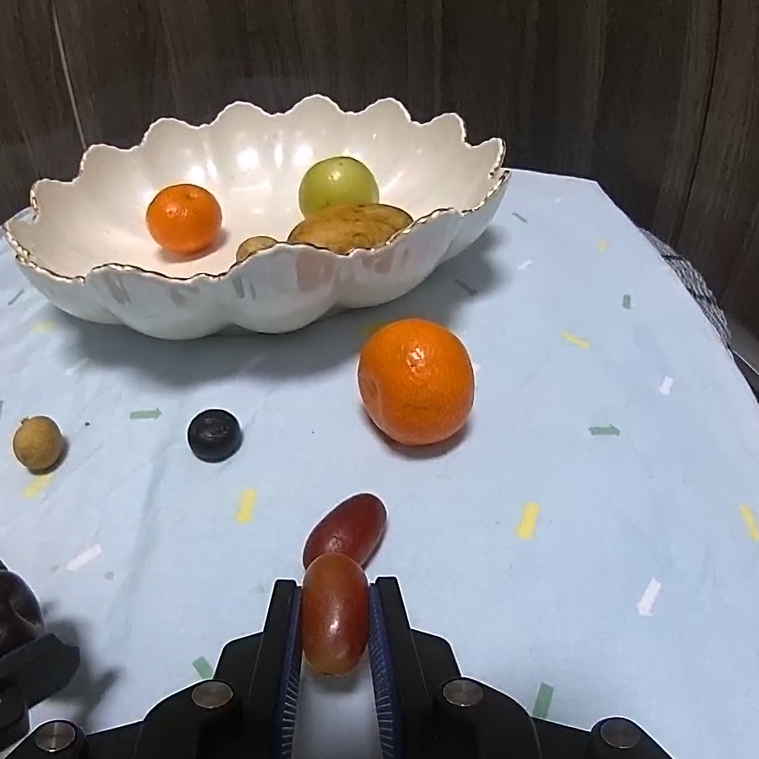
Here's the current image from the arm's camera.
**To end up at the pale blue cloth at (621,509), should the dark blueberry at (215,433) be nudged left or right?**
right

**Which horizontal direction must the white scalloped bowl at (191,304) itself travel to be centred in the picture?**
right

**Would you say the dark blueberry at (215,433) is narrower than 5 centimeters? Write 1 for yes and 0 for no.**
1

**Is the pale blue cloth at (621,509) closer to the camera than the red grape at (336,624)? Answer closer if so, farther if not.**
farther

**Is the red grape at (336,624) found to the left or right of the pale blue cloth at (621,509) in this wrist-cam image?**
left

